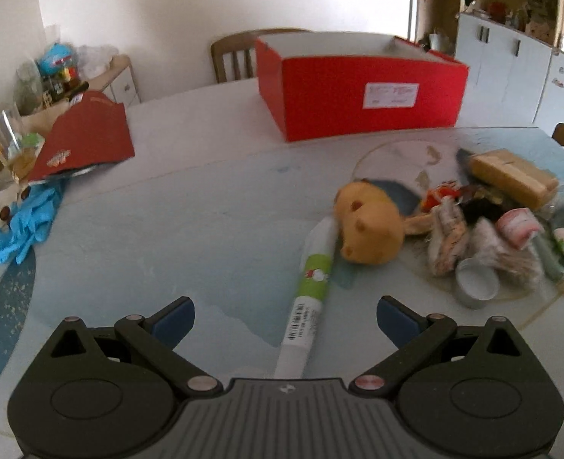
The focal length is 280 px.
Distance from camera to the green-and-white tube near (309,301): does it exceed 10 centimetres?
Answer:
Yes.
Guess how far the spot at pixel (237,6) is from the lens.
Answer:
Roughly 86.1 centimetres.
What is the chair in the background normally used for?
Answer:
A chair is normally used for sitting.
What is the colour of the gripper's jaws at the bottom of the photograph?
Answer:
The gripper's jaws are black.
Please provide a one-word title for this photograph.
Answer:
Tabletop
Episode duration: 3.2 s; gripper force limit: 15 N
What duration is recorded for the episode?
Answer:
3.2 s
